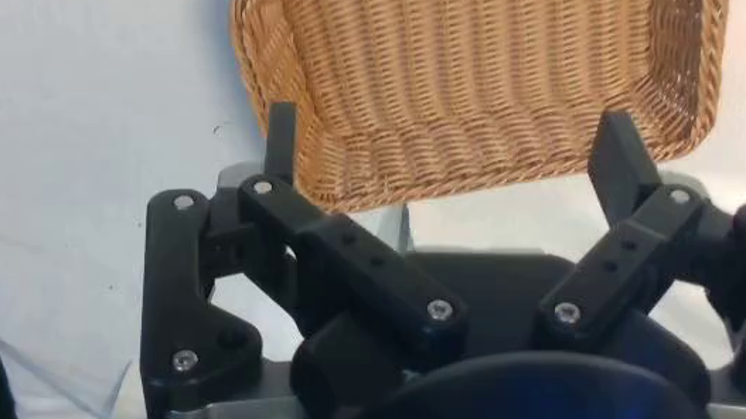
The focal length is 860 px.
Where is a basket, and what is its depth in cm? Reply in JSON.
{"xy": [455, 64], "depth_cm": 60.1}
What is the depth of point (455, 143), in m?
0.627
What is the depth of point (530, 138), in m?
0.621
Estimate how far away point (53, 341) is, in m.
0.840
